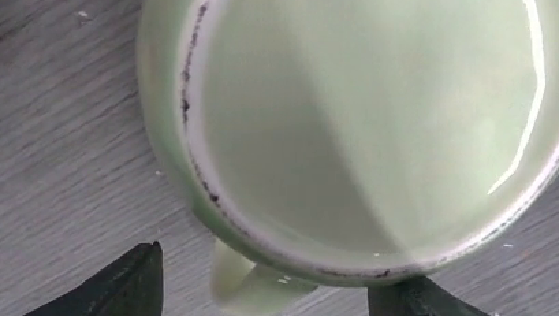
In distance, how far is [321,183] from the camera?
104 millimetres

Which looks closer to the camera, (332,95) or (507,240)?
(332,95)

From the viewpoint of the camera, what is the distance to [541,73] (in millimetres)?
104

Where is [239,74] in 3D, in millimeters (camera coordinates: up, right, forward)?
(13, -6, 94)

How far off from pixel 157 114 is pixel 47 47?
9.2 cm

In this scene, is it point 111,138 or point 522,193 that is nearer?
point 522,193

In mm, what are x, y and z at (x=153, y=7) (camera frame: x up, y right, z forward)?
(24, -20, 95)

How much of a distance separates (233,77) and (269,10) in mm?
12

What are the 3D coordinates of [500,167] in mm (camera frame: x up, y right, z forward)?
(-2, 41, 109)

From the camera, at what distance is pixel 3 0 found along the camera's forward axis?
0.165 meters

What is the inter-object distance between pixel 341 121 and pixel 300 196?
15mm

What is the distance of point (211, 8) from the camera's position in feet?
0.291

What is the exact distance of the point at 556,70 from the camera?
4.05 inches

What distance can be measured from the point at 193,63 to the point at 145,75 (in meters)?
0.011

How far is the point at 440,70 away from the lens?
0.330 feet

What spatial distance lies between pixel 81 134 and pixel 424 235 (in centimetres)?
11.6

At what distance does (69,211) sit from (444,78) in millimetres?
135

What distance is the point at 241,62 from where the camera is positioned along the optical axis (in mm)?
93

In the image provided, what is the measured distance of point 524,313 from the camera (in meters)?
0.237

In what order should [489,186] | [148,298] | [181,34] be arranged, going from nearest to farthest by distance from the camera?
[181,34] → [489,186] → [148,298]

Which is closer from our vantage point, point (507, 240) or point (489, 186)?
point (489, 186)

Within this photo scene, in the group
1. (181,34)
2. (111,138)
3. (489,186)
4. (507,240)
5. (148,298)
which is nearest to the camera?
(181,34)

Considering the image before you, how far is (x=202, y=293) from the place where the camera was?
21.1 cm
